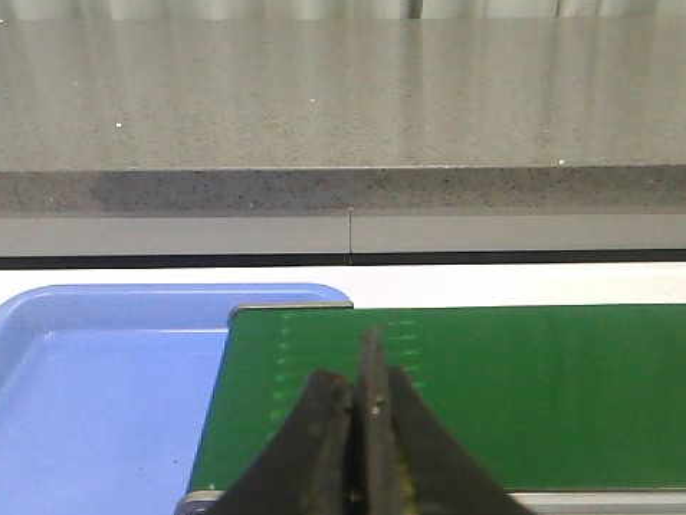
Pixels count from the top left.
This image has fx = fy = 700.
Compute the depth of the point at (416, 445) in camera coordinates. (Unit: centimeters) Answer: about 8.8 centimeters
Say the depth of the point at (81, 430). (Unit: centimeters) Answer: about 45.0 centimeters
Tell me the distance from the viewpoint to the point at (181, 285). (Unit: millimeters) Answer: about 545 millimeters
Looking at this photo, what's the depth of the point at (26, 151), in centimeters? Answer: about 62.0 centimeters
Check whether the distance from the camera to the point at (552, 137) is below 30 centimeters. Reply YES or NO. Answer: NO
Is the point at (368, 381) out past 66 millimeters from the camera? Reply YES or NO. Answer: YES
